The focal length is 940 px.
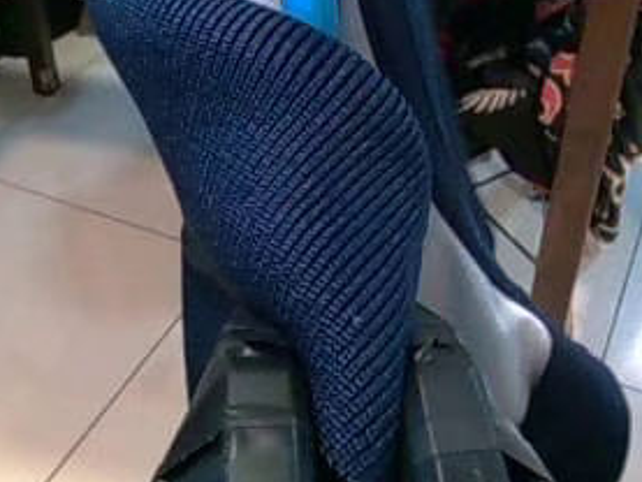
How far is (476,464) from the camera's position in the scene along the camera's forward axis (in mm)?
71

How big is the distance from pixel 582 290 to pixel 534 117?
0.398 metres

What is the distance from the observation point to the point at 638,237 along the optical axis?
1296 mm

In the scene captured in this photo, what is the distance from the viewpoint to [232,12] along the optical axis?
83mm

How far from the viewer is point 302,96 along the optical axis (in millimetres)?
80

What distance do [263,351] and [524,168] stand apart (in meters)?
0.867

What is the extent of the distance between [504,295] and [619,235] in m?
1.219

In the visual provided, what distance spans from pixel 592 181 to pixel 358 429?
0.844 metres

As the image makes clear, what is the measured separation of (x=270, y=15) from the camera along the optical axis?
3.23 inches

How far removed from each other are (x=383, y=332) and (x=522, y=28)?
90.8 cm

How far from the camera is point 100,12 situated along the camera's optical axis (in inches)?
3.90

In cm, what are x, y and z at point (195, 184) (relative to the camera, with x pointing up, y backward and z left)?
(0.6, -9.0, 1.2)

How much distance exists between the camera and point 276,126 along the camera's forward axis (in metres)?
0.081

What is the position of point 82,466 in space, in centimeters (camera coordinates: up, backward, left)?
(-26.1, -107.8, 27.9)

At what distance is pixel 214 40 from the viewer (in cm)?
8.3

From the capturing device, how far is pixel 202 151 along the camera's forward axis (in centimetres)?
8.7

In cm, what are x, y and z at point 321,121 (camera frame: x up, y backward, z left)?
(1.0, -8.1, 0.0)
